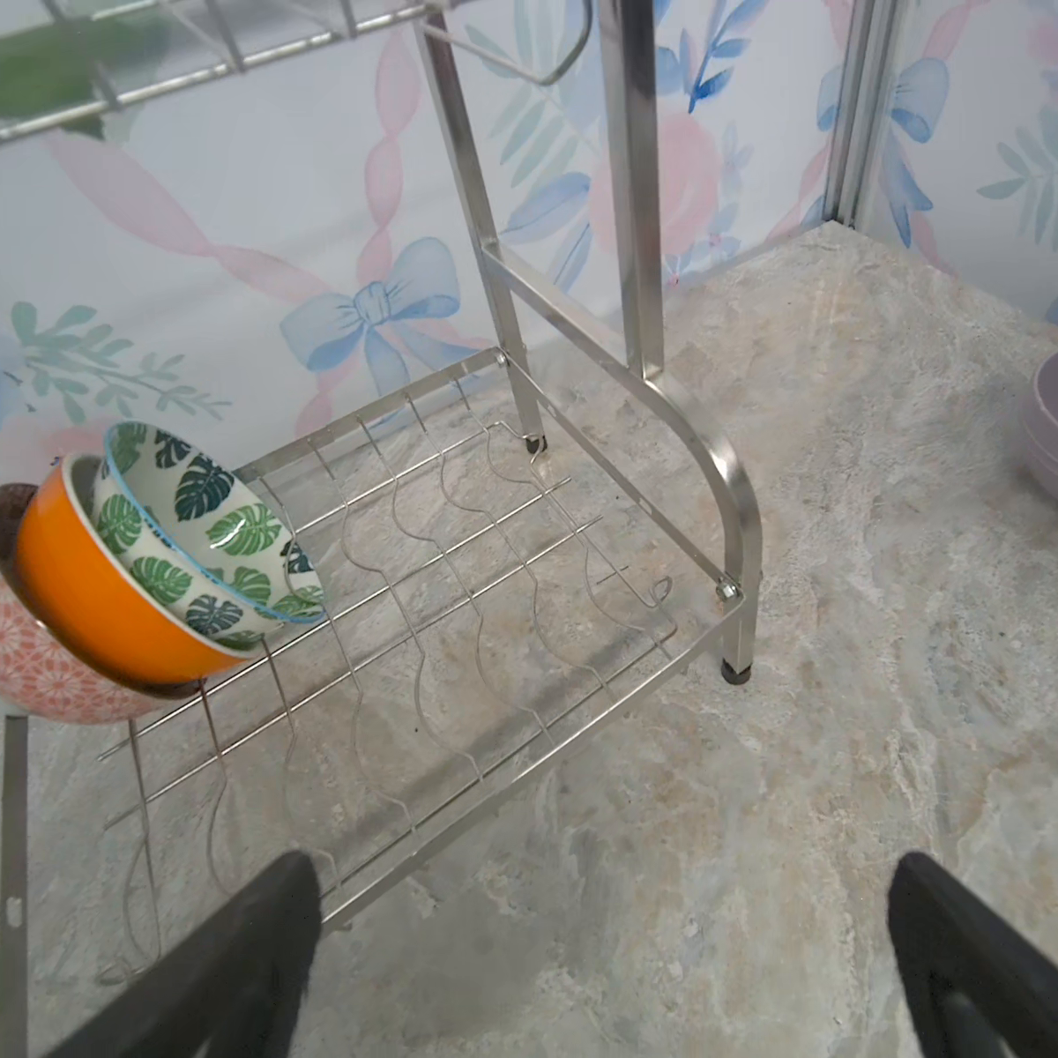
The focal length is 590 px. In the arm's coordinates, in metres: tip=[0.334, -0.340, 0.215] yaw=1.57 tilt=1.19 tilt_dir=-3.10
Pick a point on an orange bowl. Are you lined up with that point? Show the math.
Orange bowl: pixel (103, 611)
Where the gripper would land, going straight down: (660, 1019)
Error right in the image ≈ -0.215 m
Error up in the image ≈ 0.120 m
Image right, in the arm's axes = (cos(yaw), sin(yaw)) = (cos(1.57), sin(1.57)) = (0.001, 1.000)
Image up, in the arm's axes = (-sin(yaw), cos(yaw)) = (-1.000, 0.001)
Move = error right × image right + error up × image up = -0.215 × (0.001, 1.000) + 0.120 × (-1.000, 0.001) = (-0.120, -0.215) m
New position = tip + move = (0.334, -0.340) + (-0.120, -0.215) = (0.214, -0.555) m
Distance to move = √((-0.120)² + (-0.215)²) = 0.246 m
Lined up (within 0.02 m)? 0.246 ≥ 0.02, so no
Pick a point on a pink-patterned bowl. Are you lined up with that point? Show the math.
Pink-patterned bowl: pixel (9, 651)
Where the gripper would land, going straight down: (660, 1019)
Error right in the image ≈ -0.246 m
Error up in the image ≈ 0.104 m
Image right, in the arm's axes = (cos(yaw), sin(yaw)) = (cos(1.57), sin(1.57)) = (0.001, 1.000)
Image up, in the arm's axes = (-sin(yaw), cos(yaw)) = (-1.000, 0.001)
Move = error right × image right + error up × image up = -0.246 × (0.001, 1.000) + 0.104 × (-1.000, 0.001) = (-0.104, -0.246) m
New position = tip + move = (0.334, -0.340) + (-0.104, -0.246) = (0.230, -0.586) m
Distance to move = √((-0.104)² + (-0.246)²) = 0.267 m
Lined up (within 0.02 m)? 0.267 ≥ 0.02, so no
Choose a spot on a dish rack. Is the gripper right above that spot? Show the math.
Dish rack: pixel (397, 465)
Where the gripper would land, going straight down: (660, 1019)
Error right in the image ≈ -0.186 m
Error up in the image ≈ 0.331 m
Image right, in the arm's axes = (cos(yaw), sin(yaw)) = (cos(1.57), sin(1.57)) = (0.001, 1.000)
Image up, in the arm's axes = (-sin(yaw), cos(yaw)) = (-1.000, 0.001)
Move = error right × image right + error up × image up = -0.186 × (0.001, 1.000) + 0.331 × (-1.000, 0.001) = (-0.331, -0.186) m
New position = tip + move = (0.334, -0.340) + (-0.331, -0.186) = (0.003, -0.526) m
Distance to move = √((-0.331)² + (-0.186)²) = 0.380 m
Lined up (within 0.02 m)? 0.380 ≥ 0.02, so no
